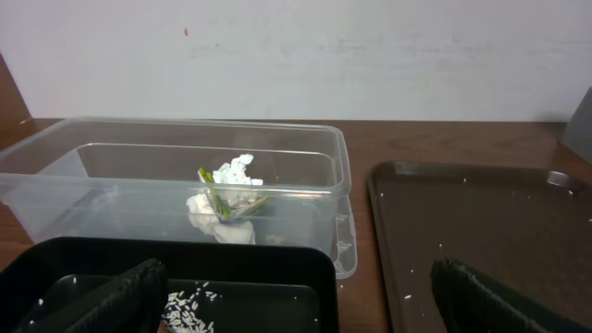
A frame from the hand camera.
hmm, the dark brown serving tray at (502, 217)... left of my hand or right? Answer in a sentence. In the photo, the dark brown serving tray at (502, 217) is found to the right of the gripper.
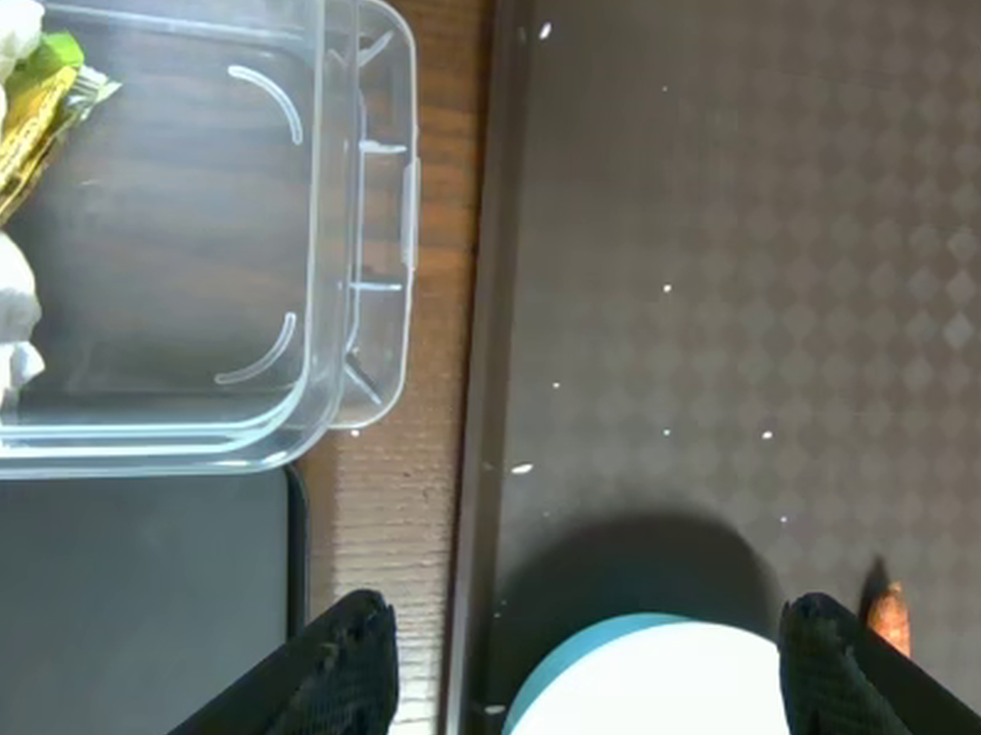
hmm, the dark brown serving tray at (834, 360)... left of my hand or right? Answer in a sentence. In the photo, the dark brown serving tray at (834, 360) is found to the right of the gripper.
